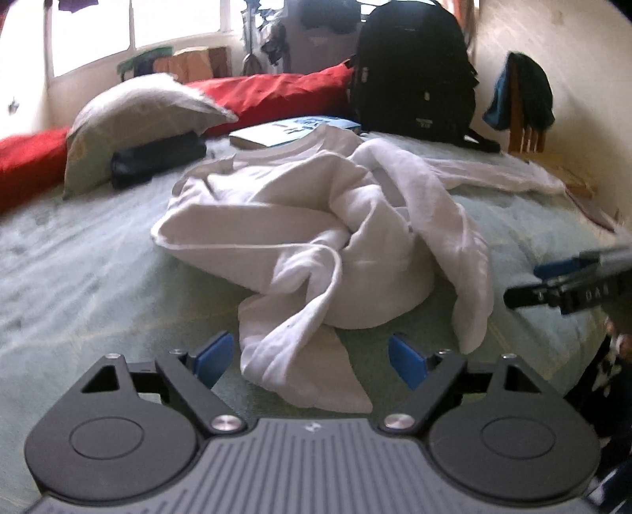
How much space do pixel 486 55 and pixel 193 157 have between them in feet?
6.34

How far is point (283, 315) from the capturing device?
183mm

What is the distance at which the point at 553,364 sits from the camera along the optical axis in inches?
6.64

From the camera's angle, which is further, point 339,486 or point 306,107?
point 306,107

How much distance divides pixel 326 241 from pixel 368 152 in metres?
0.10

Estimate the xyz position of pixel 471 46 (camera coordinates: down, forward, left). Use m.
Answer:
(-1.516, 1.379, -1.091)

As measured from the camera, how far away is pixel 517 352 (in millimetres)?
177

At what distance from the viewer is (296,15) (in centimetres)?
130.8

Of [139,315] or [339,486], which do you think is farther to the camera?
[139,315]

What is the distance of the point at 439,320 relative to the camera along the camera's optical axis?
0.659 ft

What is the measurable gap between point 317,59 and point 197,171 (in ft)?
5.51

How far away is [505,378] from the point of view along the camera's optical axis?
0.07m

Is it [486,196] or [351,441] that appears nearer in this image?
[351,441]

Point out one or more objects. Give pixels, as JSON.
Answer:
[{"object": "crumpled white shirt", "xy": [316, 237]}]

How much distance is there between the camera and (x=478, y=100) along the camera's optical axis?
152.7 cm

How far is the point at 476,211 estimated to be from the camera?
0.34m

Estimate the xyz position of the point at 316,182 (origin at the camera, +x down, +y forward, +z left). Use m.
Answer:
(-0.066, 0.222, -0.002)

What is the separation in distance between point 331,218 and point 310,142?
0.27 metres
